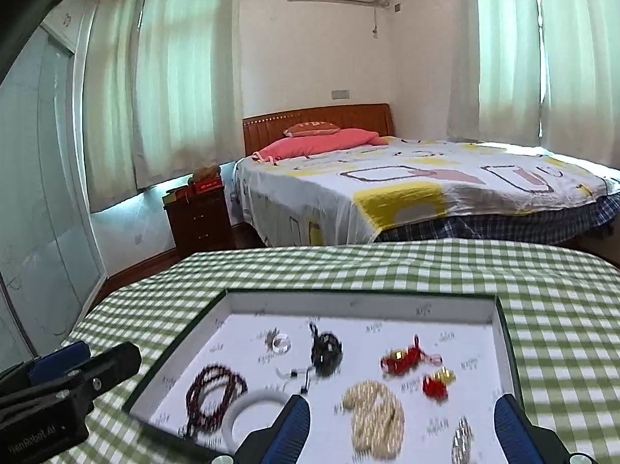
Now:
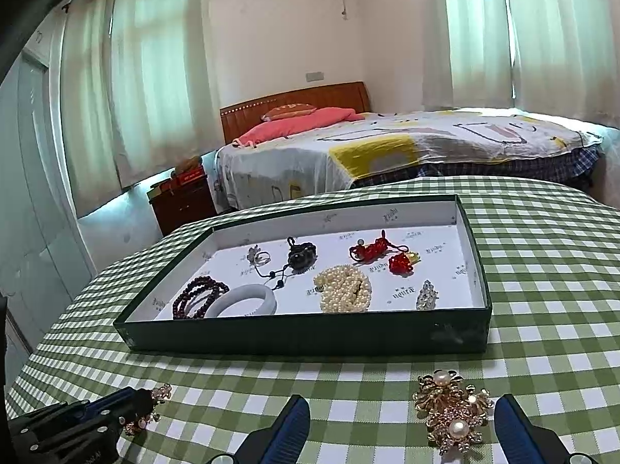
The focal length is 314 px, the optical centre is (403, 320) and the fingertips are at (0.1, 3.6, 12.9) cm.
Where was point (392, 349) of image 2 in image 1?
out of view
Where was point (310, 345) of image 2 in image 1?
out of view
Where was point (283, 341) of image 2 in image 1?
out of view
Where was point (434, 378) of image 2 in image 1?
out of view
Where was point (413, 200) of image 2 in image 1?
[448, 296]
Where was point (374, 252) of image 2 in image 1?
[406, 364]
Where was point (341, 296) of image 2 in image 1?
[374, 429]
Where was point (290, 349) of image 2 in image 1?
out of view
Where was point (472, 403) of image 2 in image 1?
out of view
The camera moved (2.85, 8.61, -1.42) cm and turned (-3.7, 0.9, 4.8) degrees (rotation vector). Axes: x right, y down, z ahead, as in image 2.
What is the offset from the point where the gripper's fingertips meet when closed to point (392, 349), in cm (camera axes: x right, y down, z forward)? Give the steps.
In image 1: out of view, so can't triangulate
Estimated depth ≈ 19.3 cm
Right of the camera = (x − centre x) × depth ÷ focal length = (392 − 403) × 19.3 ÷ 314 = -0.7 cm
Down from the camera = (y − centre y) × depth ÷ focal length = (349 − 320) × 19.3 ÷ 314 = 1.8 cm
Offset = (right, down, depth) − fingertips = (-0.7, 1.8, 19.3) − (0.1, 3.6, 12.9) = (-0.8, -1.8, 6.4) cm
Would the fingertips close on that exact spot? no
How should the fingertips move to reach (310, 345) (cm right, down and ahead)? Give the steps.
In image 1: out of view, so can't triangulate
Estimated depth ≈ 19.6 cm
Right of the camera ≈ -6.0 cm
Down from the camera ≈ 1.6 cm
Offset = (right, down, depth) − fingertips = (-6.0, 1.6, 19.6) − (0.1, 3.6, 12.9) = (-6.1, -2.0, 6.7) cm
Would the fingertips close on that exact spot? no
